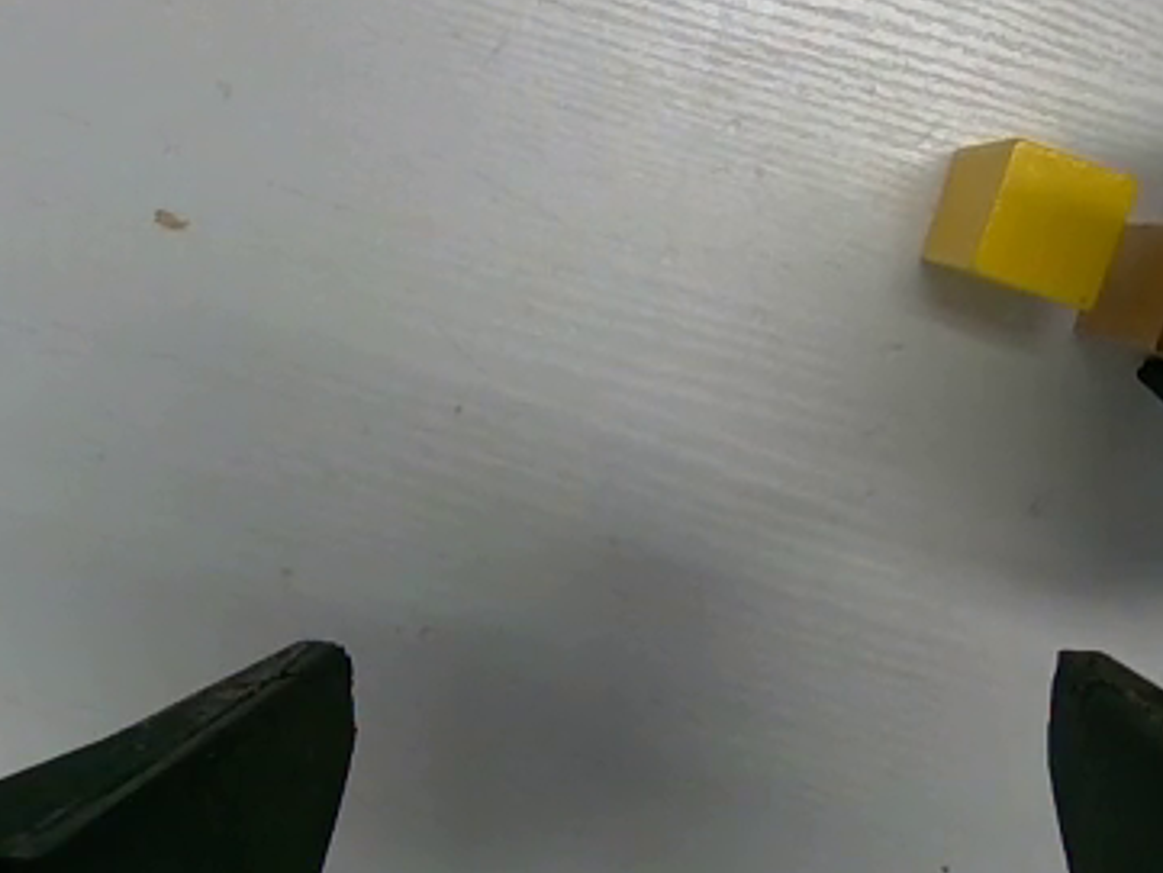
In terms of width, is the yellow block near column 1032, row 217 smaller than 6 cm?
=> yes
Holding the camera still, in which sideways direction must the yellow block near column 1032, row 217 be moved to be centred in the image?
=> left
